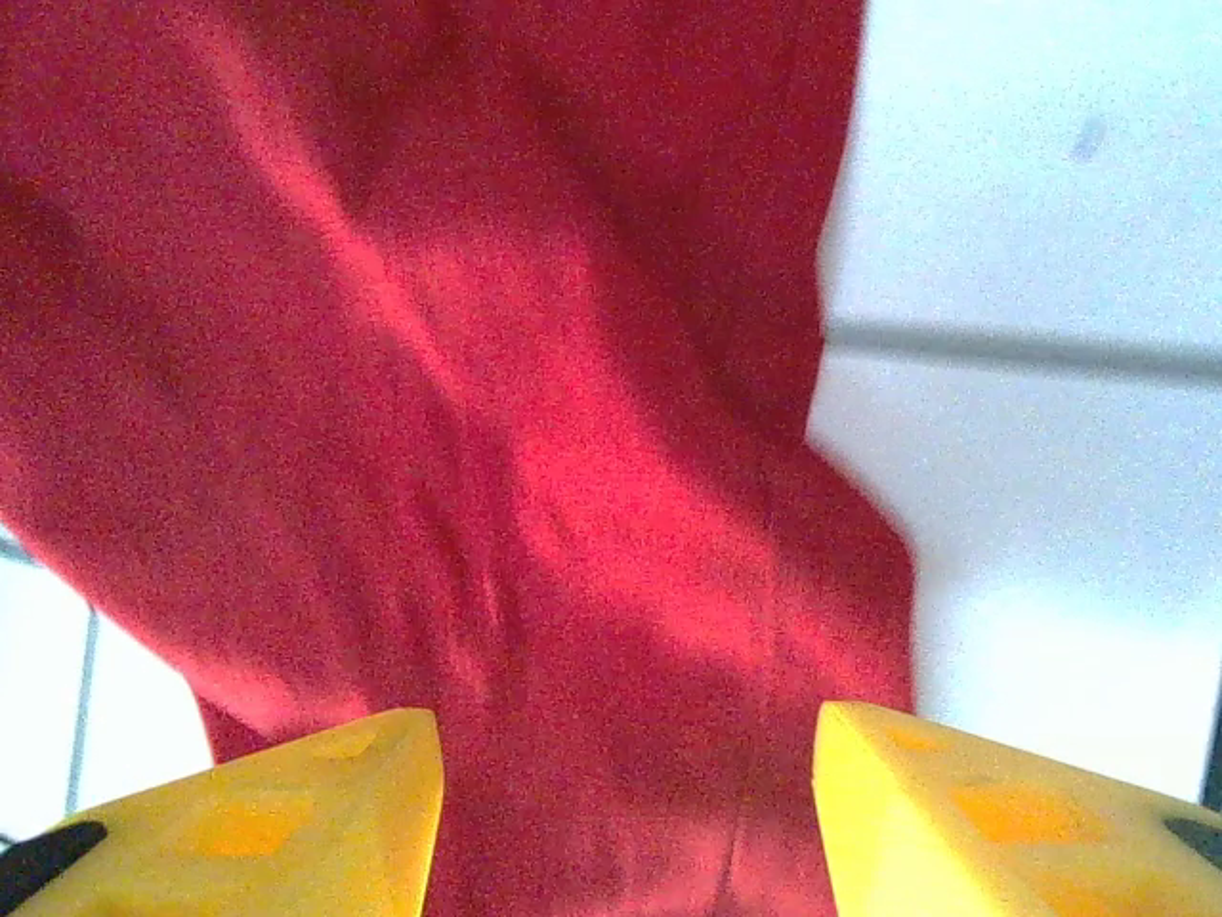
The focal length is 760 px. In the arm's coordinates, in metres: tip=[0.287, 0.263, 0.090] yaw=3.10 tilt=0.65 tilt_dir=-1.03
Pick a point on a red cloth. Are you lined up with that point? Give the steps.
Red cloth: pixel (329, 444)
Spot straight below the gripper: (757, 648)
Offset right in the picture ≈ -0.106 m
Offset up in the picture ≈ 0.048 m
Picture right, in the arm's axes = (cos(yaw), sin(yaw)) = (cos(3.10), sin(3.10)) = (-0.999, 0.042)
Picture up, in the arm's axes = (-sin(yaw), cos(yaw)) = (-0.042, -0.999)
Move = offset right · picture right + offset up · picture up = -0.106 · (-0.999, 0.042) + 0.048 · (-0.042, -0.999) = (0.104, -0.052) m
Goal = tip + move = (0.287, 0.263) + (0.104, -0.052) = (0.391, 0.211) m
Distance to move = √(0.104² + (-0.052)²) = 0.116 m
Lined up (within 0.02 m)? 0.116 ≥ 0.02, so no
